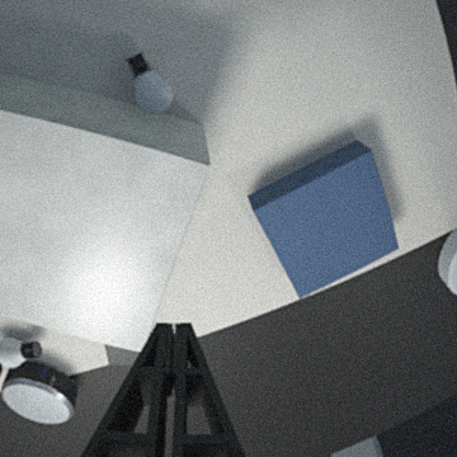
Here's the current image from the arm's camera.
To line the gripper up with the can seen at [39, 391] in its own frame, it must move 0.204 metres down.
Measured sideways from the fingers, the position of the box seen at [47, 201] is 0.066 metres left.
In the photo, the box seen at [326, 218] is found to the right of the gripper.
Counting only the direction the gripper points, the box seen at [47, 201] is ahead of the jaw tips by 0.059 metres.
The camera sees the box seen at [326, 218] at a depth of 0.241 metres.
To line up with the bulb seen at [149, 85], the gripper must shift left.
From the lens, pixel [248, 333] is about 0.330 metres away.
